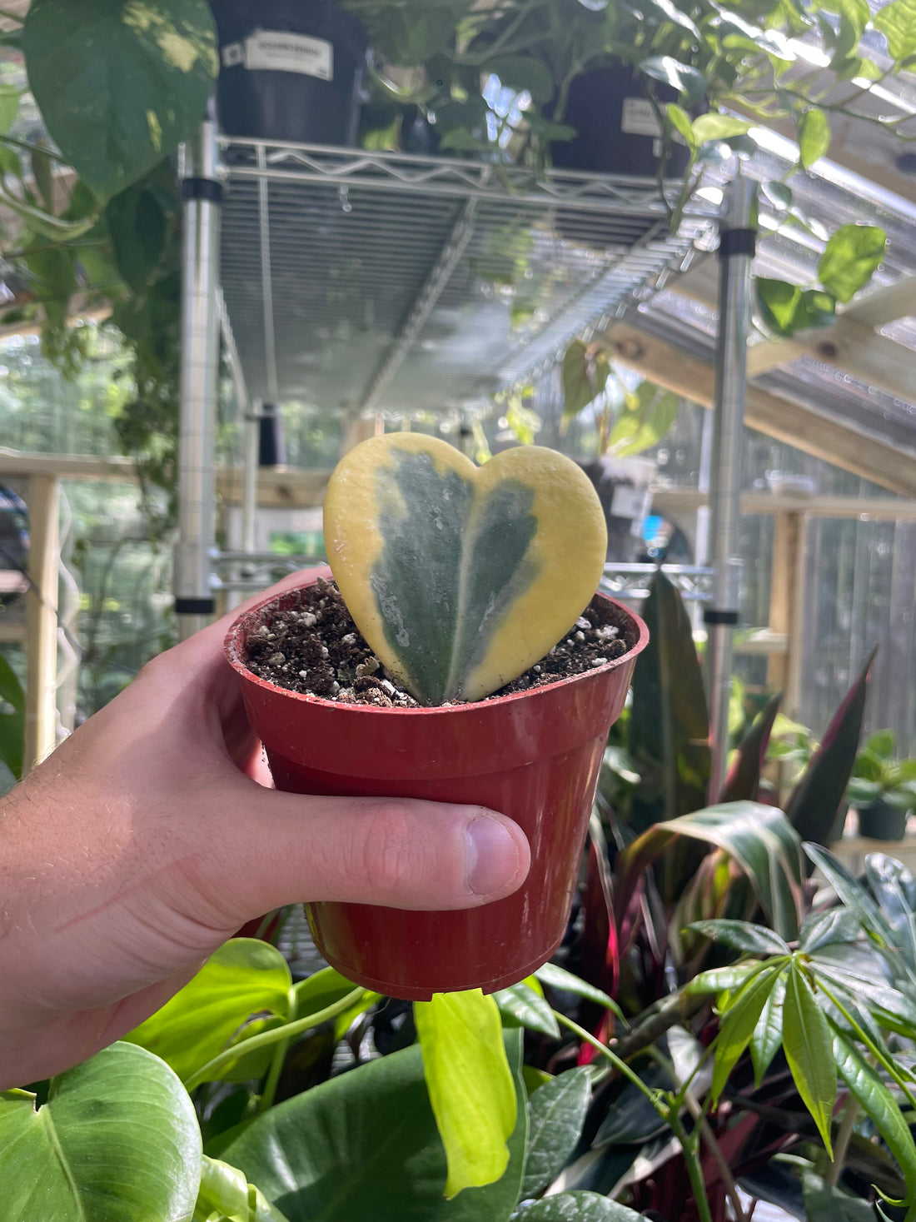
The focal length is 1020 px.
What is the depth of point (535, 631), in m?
0.500
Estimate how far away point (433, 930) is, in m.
0.501
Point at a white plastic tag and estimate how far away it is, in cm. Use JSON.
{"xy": [290, 54], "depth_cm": 90.4}
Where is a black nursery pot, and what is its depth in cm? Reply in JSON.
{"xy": [615, 126], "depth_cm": 98.6}
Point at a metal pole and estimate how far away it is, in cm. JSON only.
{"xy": [728, 458], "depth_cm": 100.3}
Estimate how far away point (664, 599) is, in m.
0.891
